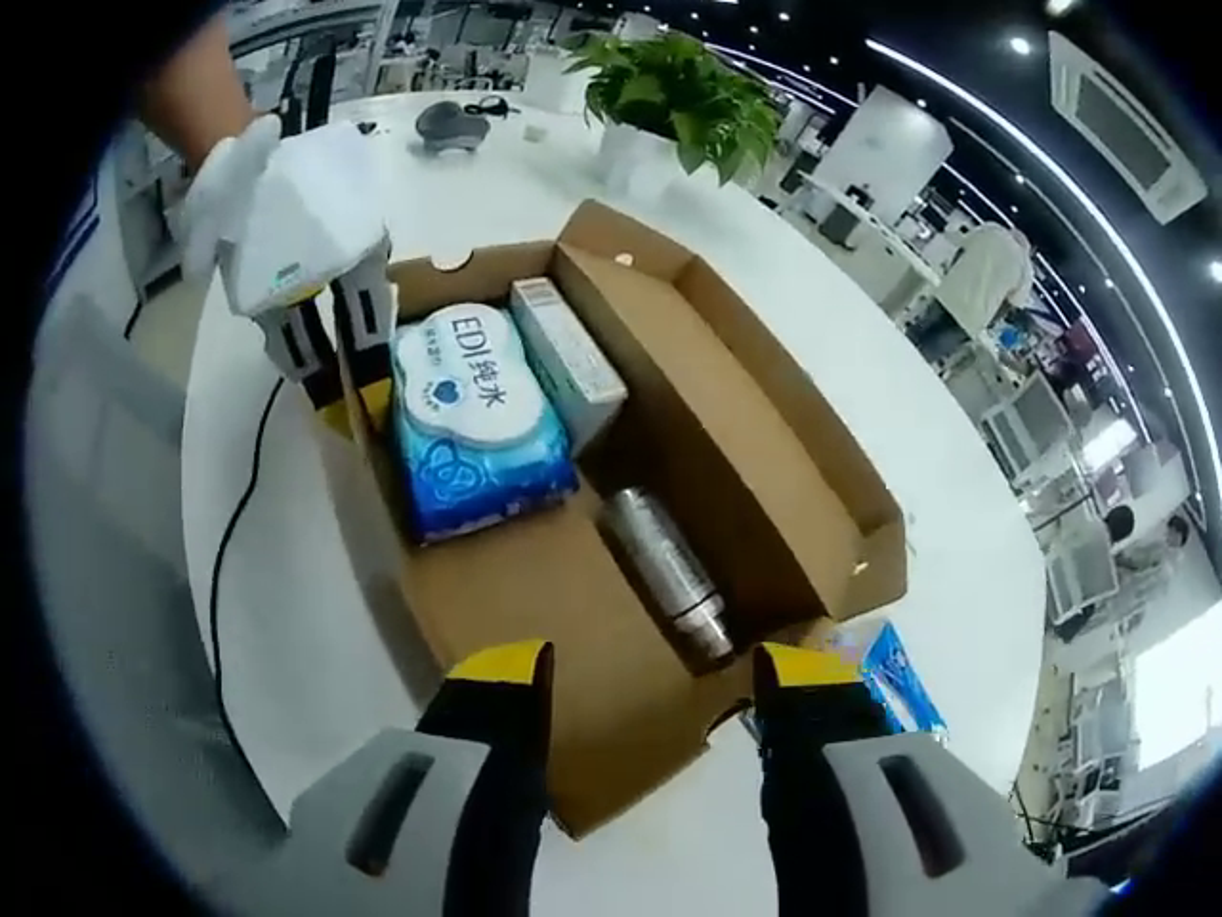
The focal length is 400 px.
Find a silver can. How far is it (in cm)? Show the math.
Pixel: (642, 526)
Opposite edges: (647, 590), (695, 559)
Span in pixels = sqrt((695 - 647)^2 + (590 - 559)^2) = 57 px
Actual span ≈ 3.3 cm
Depth = focal length * actual span / span in pixels = 400 * 3.3 / 57 = 23.2 cm
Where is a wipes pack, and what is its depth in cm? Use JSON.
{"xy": [482, 438], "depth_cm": 18.3}
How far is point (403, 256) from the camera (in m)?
0.310
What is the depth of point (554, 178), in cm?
52.2
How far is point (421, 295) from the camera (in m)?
0.208
